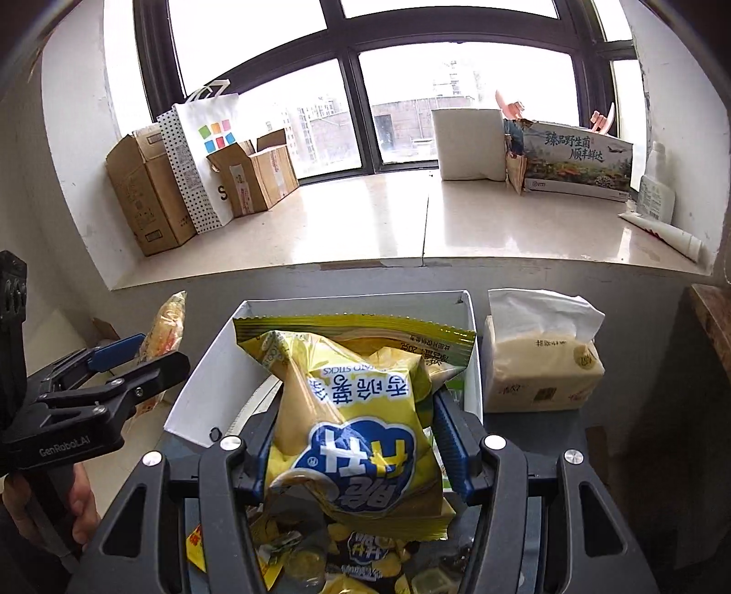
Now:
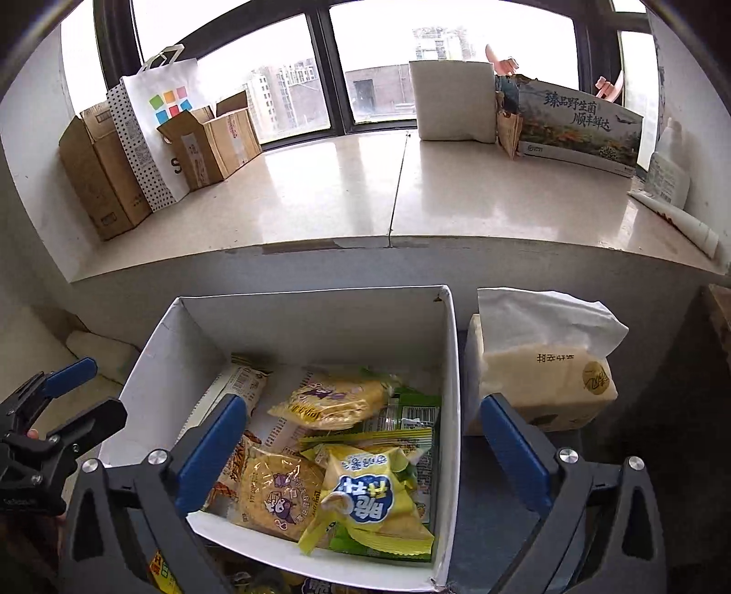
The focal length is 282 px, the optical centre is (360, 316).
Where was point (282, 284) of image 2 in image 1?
[333, 296]
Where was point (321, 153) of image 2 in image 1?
[354, 189]
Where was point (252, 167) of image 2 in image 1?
[292, 199]
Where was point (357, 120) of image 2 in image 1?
[385, 160]
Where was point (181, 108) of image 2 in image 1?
[226, 140]
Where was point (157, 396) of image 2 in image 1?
[221, 380]
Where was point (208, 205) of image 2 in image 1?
[258, 230]
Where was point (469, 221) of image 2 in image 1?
[482, 246]
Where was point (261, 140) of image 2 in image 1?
[298, 176]
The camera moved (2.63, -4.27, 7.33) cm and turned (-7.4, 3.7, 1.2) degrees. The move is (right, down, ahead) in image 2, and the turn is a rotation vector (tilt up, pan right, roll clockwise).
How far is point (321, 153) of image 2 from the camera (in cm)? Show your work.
Match in image 1: (354, 189)
Lens distortion: too large to triangulate
Estimated depth: about 52.9 cm
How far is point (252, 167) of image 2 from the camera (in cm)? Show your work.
Match in image 1: (292, 199)
Lens distortion: too large to triangulate
Estimated depth: about 58.4 cm
